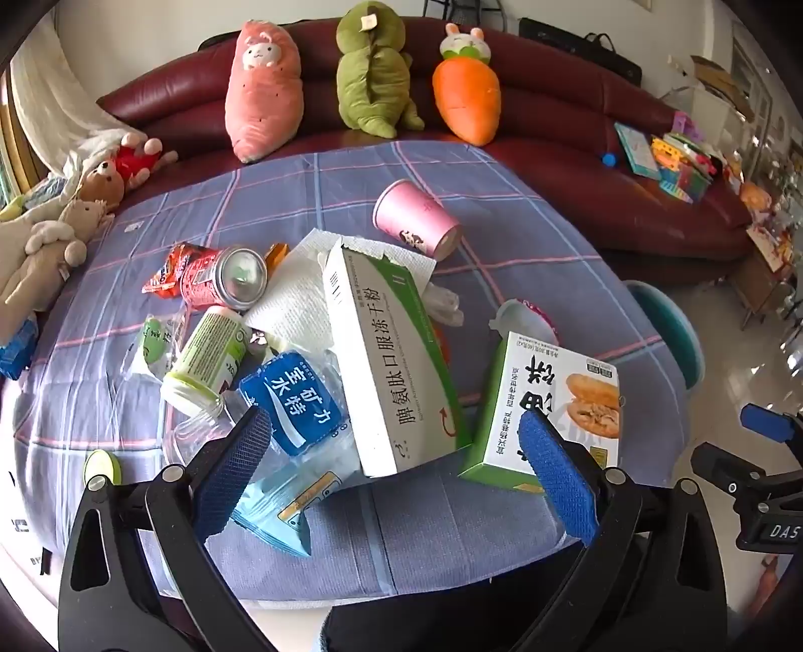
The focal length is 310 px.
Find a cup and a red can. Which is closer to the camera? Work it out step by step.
Cup: pixel (411, 216), depth ≈ 31.3 cm
Red can: pixel (230, 277), depth ≈ 22.3 cm
Compare the depths: 22.3 < 31.3
Closer to the camera: red can
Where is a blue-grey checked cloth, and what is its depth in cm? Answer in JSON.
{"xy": [425, 528], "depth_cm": 17.6}
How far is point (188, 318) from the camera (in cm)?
28.3
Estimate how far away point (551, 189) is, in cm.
65.8
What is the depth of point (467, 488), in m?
0.19
